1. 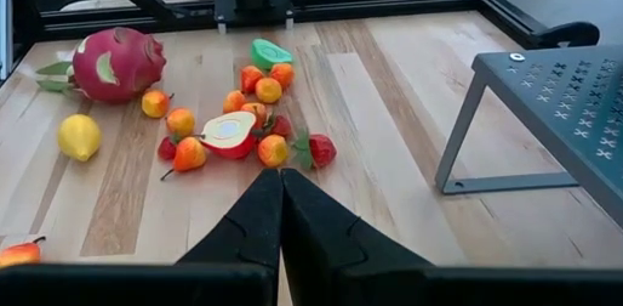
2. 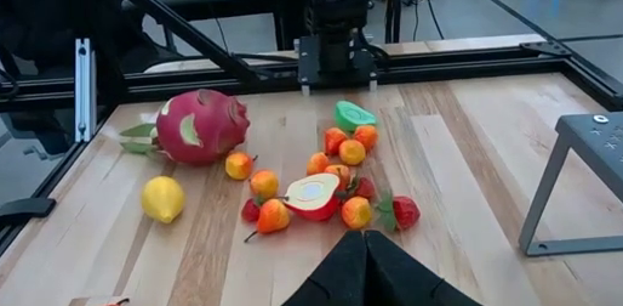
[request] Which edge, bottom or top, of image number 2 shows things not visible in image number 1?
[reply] top
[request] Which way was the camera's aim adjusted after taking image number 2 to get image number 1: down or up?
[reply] down
